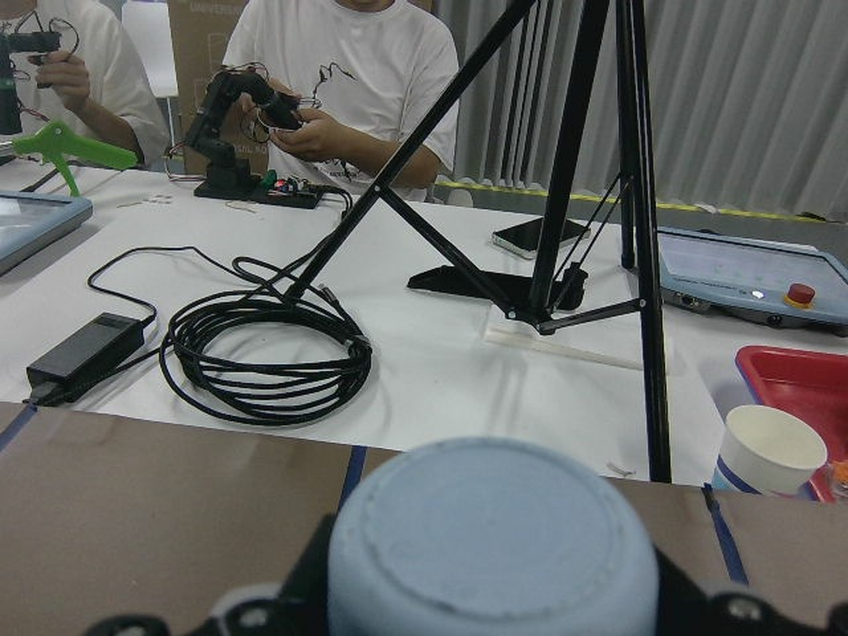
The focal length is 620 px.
**which way to nudge the arm for the paper cup @ (775, 457), left or right**
right

**How far past the fingertips, in the pointing direction, is the paper cup @ (775, 457), in cm? Digits only.**
28.8

